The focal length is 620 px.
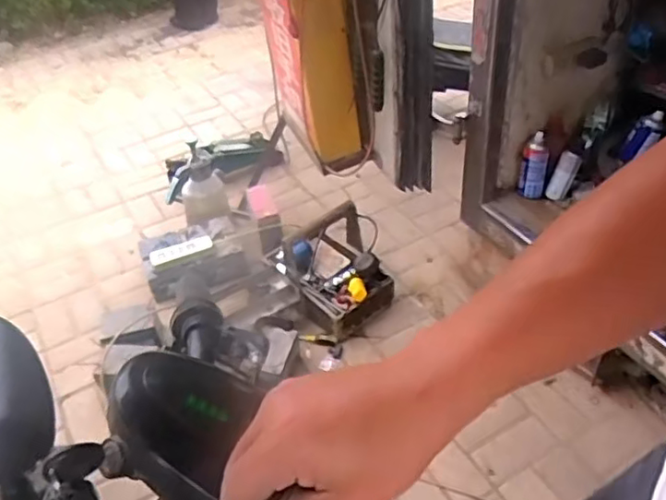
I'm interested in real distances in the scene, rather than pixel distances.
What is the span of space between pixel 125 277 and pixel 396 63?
102.5 centimetres

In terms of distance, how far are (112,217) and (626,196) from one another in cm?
199.7

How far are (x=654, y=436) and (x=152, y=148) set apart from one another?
74.31 inches

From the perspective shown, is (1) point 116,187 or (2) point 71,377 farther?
(1) point 116,187

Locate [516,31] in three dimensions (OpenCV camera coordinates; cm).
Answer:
(37.9, -45.2, 128.8)

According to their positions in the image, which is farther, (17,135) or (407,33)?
(17,135)

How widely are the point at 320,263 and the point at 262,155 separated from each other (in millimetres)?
598

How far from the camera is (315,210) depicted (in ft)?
6.750

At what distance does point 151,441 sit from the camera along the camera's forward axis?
0.353 metres

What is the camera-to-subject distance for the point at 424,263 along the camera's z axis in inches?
71.75

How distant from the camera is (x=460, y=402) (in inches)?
12.03

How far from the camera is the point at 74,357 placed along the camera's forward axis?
158.5cm

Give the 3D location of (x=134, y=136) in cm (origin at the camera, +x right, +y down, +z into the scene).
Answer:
(-78.4, -44.9, 245.0)

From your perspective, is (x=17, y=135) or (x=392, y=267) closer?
(x=392, y=267)

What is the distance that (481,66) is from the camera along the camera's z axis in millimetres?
1354

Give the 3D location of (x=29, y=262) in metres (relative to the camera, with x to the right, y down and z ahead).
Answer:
(-0.982, 0.040, 2.015)

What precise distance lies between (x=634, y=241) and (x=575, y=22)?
45.27 inches

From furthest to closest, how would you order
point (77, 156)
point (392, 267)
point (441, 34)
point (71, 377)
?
1. point (77, 156)
2. point (441, 34)
3. point (392, 267)
4. point (71, 377)

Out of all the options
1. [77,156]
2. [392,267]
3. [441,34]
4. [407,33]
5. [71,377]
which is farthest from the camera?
[77,156]

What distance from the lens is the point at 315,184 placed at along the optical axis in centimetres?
209.9

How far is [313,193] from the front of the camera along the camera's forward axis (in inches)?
82.83

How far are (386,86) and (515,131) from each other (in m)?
0.350

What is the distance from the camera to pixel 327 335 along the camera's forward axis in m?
1.644
